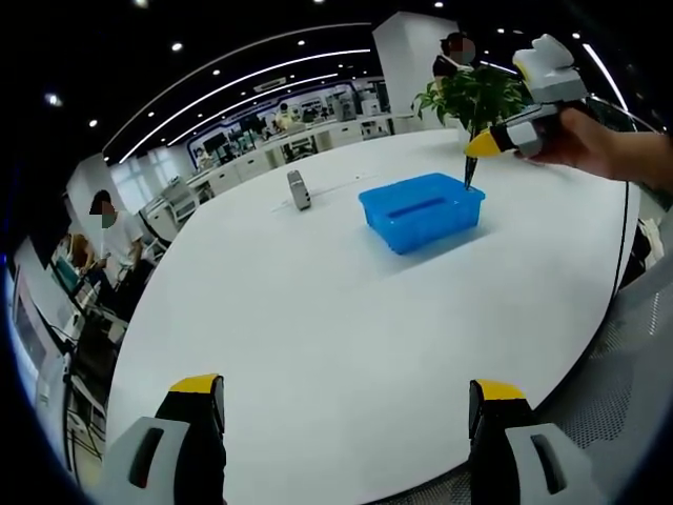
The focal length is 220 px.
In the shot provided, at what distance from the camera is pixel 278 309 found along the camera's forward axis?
267 mm

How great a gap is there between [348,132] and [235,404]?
2.701 meters

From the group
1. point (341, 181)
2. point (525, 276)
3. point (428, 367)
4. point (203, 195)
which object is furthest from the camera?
point (203, 195)

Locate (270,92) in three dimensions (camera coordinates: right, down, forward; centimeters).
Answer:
(-187.3, -435.3, 377.7)

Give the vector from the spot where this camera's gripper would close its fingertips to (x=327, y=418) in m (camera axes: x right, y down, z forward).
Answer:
(-0.021, 0.066, 0.044)

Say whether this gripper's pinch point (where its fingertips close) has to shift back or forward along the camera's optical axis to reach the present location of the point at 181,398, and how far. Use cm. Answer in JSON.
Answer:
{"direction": "back", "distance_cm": 5.3}

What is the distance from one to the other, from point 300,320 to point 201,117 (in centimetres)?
630.4

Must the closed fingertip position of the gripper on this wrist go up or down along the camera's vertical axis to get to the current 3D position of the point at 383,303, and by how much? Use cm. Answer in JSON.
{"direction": "up", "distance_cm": 2.4}

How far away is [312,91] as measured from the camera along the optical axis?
157.85 inches

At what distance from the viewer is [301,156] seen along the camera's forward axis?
4.248 metres

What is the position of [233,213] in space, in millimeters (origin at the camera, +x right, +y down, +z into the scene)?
(-353, -183, 602)

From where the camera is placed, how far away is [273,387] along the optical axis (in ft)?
0.622

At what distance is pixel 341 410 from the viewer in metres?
0.163

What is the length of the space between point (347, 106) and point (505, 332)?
10.818 ft

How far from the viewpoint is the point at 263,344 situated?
23.1 cm

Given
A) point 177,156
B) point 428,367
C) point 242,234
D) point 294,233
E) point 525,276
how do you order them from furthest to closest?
point 177,156, point 242,234, point 294,233, point 525,276, point 428,367

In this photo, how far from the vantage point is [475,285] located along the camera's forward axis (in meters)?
0.223

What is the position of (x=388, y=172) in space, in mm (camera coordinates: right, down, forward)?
(107, -266, 539)

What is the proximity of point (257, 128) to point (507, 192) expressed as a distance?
18.864 ft

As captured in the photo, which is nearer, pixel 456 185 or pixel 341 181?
pixel 456 185

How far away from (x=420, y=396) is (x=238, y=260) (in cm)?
37.1

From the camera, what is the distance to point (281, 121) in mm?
4086

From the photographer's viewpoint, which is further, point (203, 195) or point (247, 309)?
point (203, 195)

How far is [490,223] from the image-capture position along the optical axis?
297mm

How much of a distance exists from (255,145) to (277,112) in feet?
3.341

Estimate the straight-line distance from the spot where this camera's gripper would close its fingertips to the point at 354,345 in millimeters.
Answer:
94

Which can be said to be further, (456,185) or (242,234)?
(242,234)
